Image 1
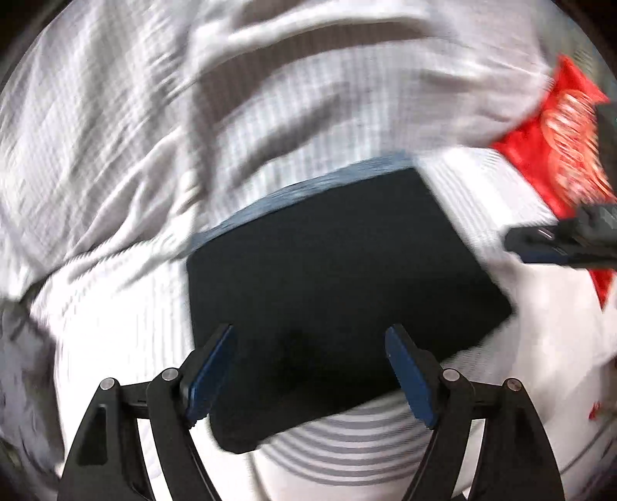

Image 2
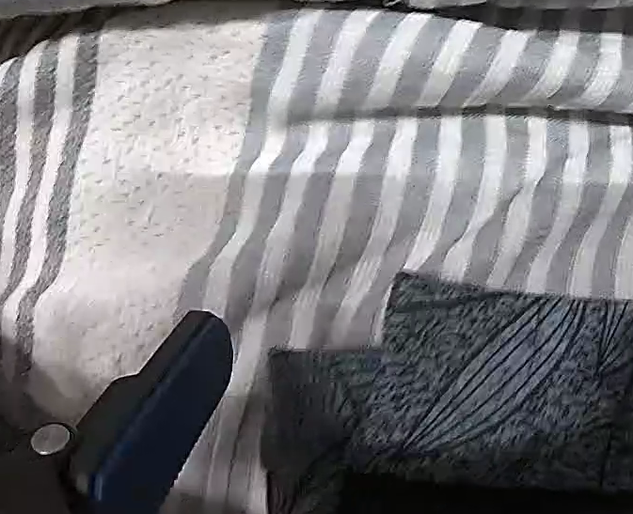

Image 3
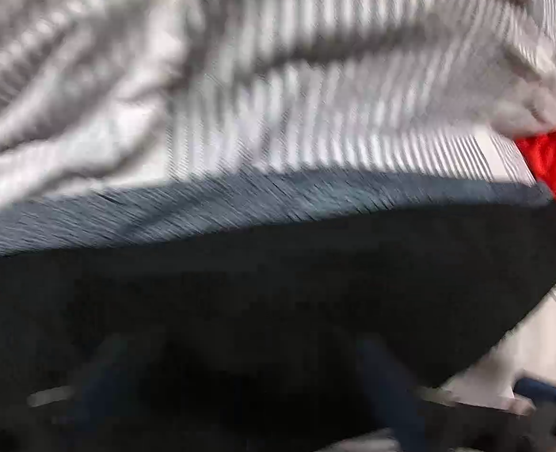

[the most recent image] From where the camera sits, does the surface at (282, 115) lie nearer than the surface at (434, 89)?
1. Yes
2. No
1
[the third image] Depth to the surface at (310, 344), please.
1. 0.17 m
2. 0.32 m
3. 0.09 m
1
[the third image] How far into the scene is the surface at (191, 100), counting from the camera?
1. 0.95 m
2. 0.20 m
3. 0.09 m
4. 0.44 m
2
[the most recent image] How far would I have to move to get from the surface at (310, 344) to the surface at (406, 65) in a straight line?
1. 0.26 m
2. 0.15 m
1
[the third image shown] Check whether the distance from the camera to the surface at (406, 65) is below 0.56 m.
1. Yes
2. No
1
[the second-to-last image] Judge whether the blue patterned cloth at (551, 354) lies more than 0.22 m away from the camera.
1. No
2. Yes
1
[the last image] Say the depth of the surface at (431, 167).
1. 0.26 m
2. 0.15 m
1
